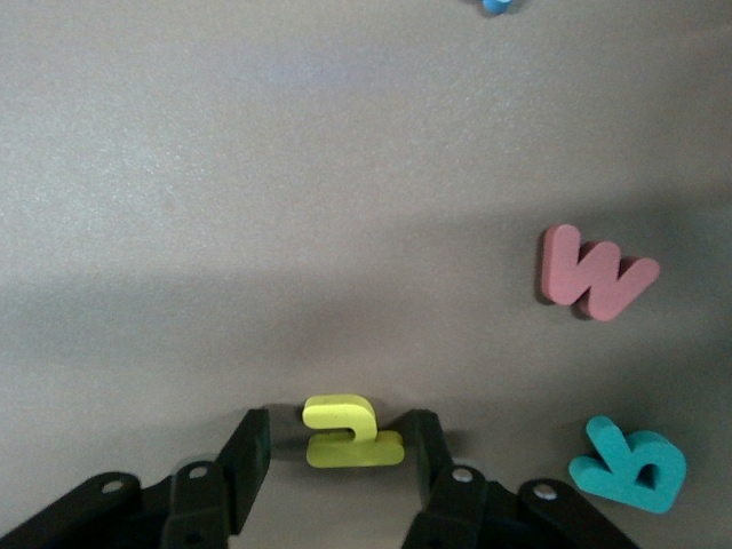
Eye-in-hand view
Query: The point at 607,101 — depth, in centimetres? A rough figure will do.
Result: Approximately 14 centimetres.
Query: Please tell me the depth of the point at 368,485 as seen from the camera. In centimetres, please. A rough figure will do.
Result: Approximately 16 centimetres.
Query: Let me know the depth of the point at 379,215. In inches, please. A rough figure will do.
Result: 6 inches, roughly.
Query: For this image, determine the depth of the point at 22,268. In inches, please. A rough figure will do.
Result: Its depth is about 6 inches.
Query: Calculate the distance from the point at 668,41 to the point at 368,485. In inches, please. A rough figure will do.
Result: Roughly 7 inches.
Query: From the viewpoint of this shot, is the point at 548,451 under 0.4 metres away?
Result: yes
